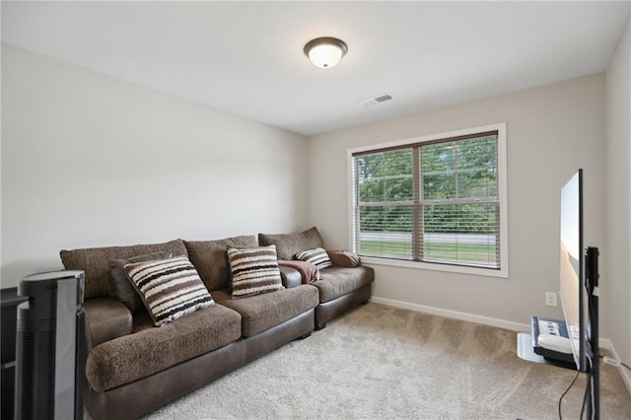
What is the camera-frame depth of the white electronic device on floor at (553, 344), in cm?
129.1
